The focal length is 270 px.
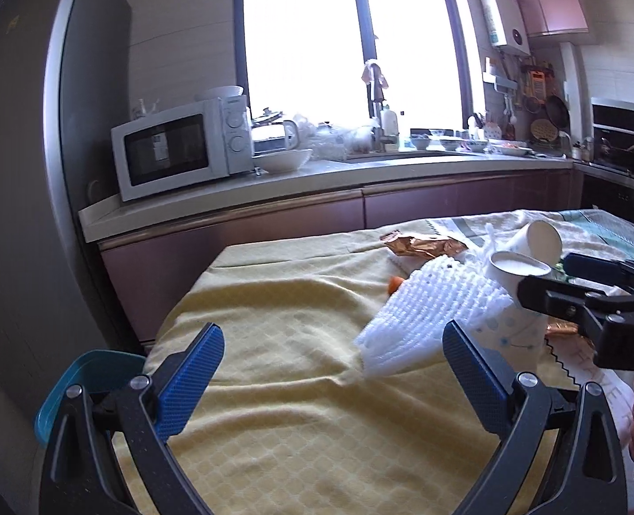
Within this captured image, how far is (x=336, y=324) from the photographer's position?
0.839 ft

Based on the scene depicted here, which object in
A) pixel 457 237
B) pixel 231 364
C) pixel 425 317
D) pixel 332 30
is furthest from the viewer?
pixel 332 30

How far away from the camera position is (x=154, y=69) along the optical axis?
80.6 cm

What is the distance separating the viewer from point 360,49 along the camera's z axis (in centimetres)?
111.4

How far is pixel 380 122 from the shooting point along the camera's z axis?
110.7 cm

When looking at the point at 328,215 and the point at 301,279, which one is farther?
the point at 328,215

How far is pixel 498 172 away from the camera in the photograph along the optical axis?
80.4cm

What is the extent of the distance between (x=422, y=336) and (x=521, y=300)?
2.71 inches

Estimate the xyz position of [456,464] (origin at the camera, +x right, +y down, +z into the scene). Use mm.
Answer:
(78, 122, 110)

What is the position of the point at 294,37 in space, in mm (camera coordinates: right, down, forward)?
(-128, -1071, 1015)

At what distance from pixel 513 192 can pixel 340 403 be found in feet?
3.550

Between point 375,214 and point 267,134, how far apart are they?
2.045ft

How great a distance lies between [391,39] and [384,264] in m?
1.493

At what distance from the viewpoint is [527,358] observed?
14.7 centimetres

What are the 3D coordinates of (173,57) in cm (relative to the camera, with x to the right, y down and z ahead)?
(-63.2, -84.0, 81.3)

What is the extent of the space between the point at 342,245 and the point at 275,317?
19.0 centimetres

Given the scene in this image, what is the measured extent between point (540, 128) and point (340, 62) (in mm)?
1481

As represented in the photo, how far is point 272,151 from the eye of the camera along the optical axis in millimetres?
1035

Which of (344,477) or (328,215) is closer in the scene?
(344,477)

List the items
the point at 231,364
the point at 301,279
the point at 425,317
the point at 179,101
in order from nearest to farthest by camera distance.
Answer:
the point at 425,317 < the point at 231,364 < the point at 301,279 < the point at 179,101

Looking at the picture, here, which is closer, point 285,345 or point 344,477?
point 344,477

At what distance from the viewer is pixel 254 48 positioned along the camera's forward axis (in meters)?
0.994

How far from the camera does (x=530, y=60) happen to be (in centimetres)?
111.6
